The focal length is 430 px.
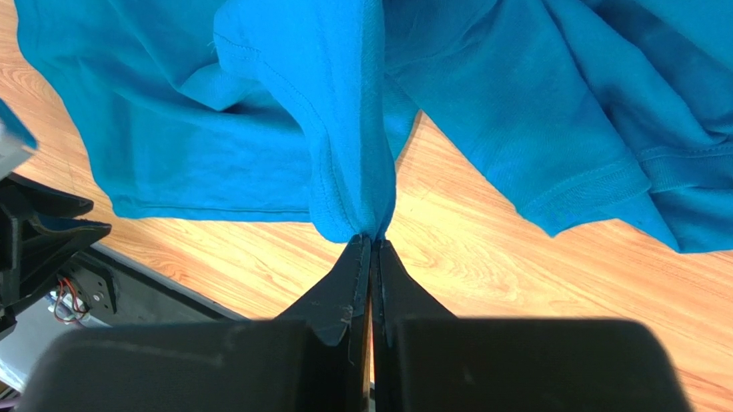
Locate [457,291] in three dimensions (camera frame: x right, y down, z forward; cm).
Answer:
(6.5, 6.0, 30.4)

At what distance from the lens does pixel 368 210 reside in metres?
0.146

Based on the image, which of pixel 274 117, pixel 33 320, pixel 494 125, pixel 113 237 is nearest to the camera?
pixel 494 125

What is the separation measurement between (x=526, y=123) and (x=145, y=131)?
0.284 m

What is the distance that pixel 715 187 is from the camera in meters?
0.189

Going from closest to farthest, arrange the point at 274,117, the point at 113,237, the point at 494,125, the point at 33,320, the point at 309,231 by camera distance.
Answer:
the point at 494,125
the point at 274,117
the point at 309,231
the point at 113,237
the point at 33,320

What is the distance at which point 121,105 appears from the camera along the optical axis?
334 mm

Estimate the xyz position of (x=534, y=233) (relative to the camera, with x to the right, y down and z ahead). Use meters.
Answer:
(0.101, 0.016, 0.255)

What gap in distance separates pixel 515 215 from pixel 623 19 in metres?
0.116

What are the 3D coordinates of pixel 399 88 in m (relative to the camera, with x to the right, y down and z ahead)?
(0.018, -0.064, 0.231)

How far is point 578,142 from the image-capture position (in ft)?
0.647

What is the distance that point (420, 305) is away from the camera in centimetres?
8.7

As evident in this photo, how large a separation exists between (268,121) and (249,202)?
7.5 cm

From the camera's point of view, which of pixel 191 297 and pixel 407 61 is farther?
pixel 191 297

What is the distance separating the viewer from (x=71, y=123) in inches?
14.66

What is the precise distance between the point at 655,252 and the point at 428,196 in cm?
13.0

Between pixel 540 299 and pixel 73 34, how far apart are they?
37.8 centimetres

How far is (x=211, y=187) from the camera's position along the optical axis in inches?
13.44

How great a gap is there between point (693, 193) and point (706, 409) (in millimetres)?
176

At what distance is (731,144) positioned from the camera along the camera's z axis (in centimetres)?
18.2

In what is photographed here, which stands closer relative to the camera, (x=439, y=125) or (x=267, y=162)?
(x=439, y=125)

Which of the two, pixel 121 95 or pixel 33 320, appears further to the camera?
pixel 33 320

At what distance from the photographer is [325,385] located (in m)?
0.049
